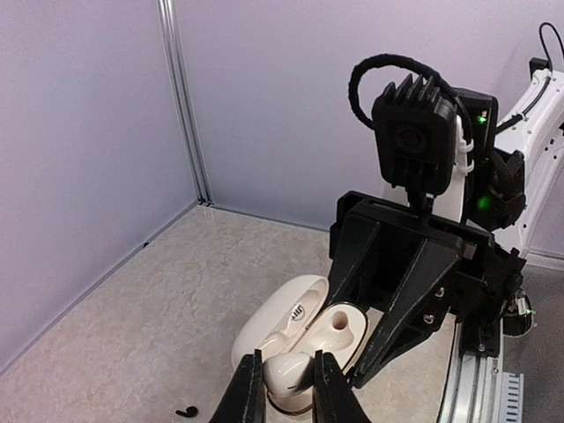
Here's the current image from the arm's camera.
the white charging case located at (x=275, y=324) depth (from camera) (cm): 11.0
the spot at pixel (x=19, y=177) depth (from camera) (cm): 44.9
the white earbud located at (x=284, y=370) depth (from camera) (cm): 8.5
